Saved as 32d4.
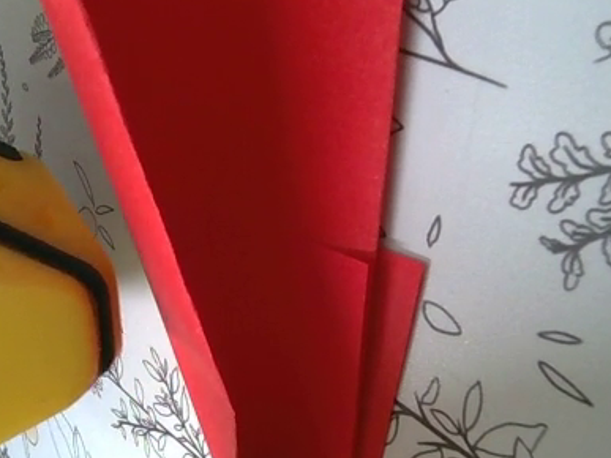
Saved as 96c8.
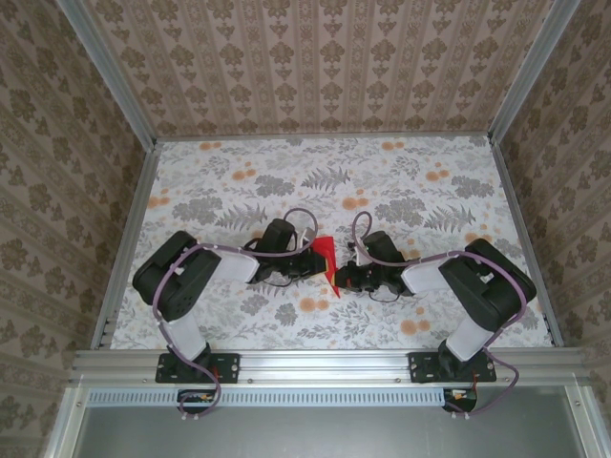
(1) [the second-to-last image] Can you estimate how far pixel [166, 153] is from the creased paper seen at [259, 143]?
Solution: ~1.4 cm
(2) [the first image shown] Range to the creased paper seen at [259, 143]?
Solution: ~7.9 cm
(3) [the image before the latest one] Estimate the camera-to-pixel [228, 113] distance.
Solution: ~8.0 cm
